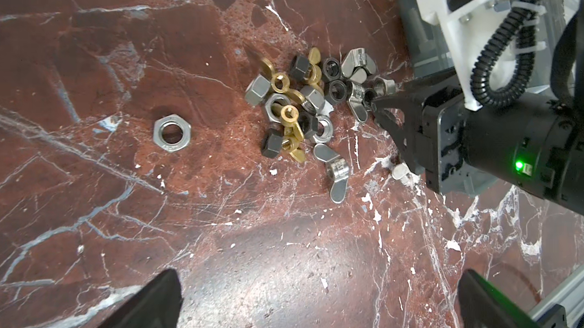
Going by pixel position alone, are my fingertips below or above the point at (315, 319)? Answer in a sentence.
In the image, the fingertips are above the point at (315, 319).
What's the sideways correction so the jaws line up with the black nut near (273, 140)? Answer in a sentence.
Measured left/right from the fingertips, the black nut near (273, 140) sits 3.9 centimetres left.
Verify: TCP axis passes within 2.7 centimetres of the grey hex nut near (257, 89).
No
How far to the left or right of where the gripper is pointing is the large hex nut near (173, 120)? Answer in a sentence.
Centering the tool tip on the large hex nut near (173, 120) calls for a sideways translation of 10.7 centimetres left.
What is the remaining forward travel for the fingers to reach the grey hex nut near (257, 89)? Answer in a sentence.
The along-axis distance from the fingertips to the grey hex nut near (257, 89) works out to 14.5 centimetres.
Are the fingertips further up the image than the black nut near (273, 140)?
No.
